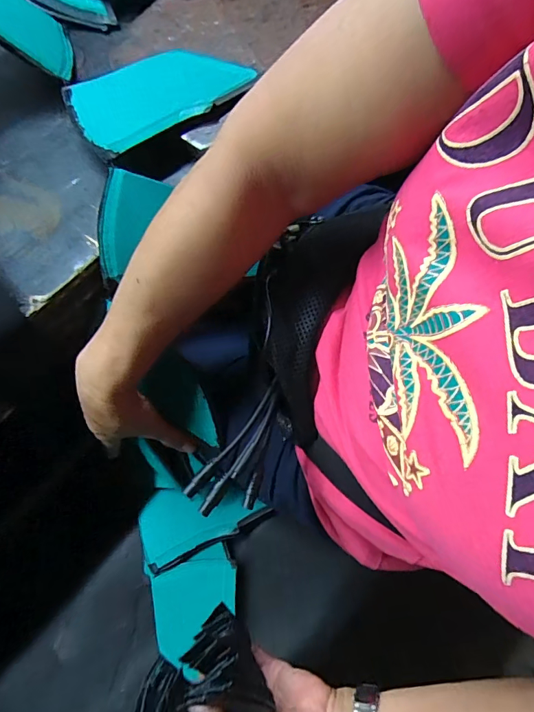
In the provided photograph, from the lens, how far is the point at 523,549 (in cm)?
14.8

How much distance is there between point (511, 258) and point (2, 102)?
0.493 metres

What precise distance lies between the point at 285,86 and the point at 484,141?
0.113 metres

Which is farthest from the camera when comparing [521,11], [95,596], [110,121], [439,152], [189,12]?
[95,596]

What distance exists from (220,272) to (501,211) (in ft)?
0.636

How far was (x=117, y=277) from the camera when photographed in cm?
36.5

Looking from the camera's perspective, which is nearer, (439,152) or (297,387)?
(439,152)

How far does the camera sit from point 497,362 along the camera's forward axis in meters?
0.159

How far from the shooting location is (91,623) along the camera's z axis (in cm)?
46.9

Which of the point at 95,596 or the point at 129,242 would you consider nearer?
the point at 129,242

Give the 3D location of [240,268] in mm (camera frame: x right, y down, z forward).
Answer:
(-18, -65, 308)

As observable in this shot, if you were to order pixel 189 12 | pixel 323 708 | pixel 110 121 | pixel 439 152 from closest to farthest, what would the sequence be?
pixel 439 152 → pixel 323 708 → pixel 110 121 → pixel 189 12

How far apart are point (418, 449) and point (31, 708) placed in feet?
1.724

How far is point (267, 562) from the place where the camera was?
486 mm

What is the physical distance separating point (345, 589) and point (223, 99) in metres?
0.538

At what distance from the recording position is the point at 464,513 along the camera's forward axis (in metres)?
0.169

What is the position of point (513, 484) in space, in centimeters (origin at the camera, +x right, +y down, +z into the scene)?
(9.4, 4.9, 15.1)

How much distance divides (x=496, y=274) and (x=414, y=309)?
43 millimetres

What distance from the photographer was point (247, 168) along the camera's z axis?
0.247 m

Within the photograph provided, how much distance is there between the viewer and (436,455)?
0.180 metres

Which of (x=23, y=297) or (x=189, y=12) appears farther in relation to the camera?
(x=189, y=12)

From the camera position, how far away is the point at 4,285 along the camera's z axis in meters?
0.348

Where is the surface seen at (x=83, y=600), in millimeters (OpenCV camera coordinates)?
(-207, 279, 478)
